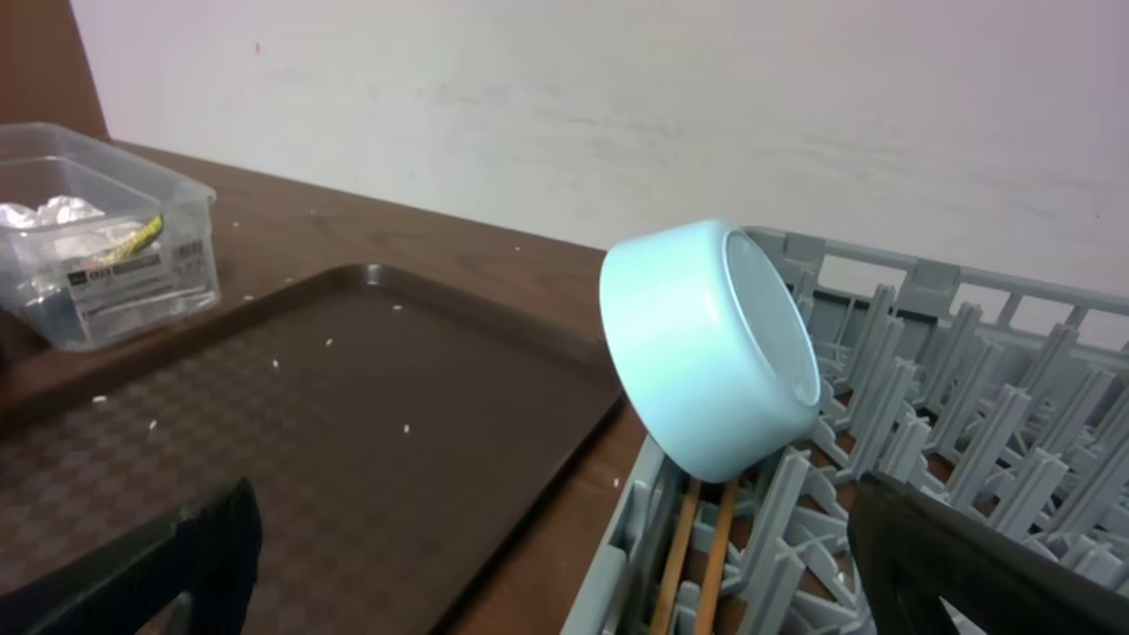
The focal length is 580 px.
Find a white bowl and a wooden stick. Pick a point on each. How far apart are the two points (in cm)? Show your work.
White bowl: at (702, 325), depth ≈ 21.1 cm
Wooden stick: at (667, 590), depth ≈ 25.4 cm
Offset across the image ≈ 11.9 cm
Depth offset = 25.4 − 21.1 = 4.3 cm
Distance = √(offset across the image² + depth offset²) = √(11.9² + 4.3²) = 12.7 cm
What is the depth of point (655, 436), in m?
0.219
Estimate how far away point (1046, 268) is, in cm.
49.3
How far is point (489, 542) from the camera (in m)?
0.290
